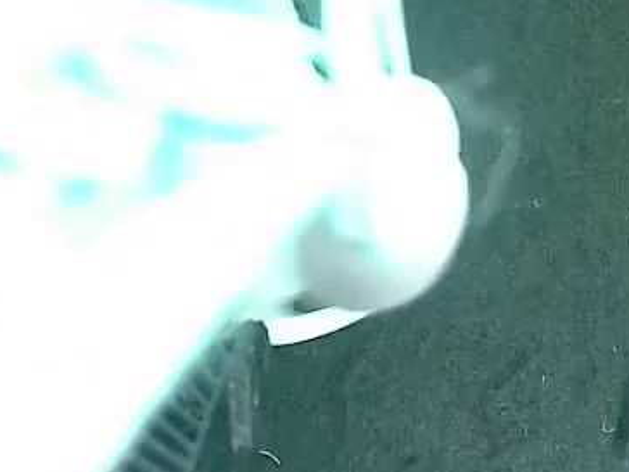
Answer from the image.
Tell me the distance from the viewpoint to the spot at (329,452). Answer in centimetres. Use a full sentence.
The camera is separated from the spot at (329,452) by 21.9 centimetres.

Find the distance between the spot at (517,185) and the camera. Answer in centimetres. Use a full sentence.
In camera coordinates, the spot at (517,185) has a depth of 21.7 centimetres.

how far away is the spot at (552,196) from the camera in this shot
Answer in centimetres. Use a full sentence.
In this image, the depth of the spot at (552,196) is roughly 21.7 centimetres.

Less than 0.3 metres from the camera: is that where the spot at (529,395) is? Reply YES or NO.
YES

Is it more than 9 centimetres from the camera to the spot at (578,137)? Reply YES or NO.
YES

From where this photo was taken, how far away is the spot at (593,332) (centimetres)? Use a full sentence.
From the lens, the spot at (593,332) is about 21.4 centimetres away.

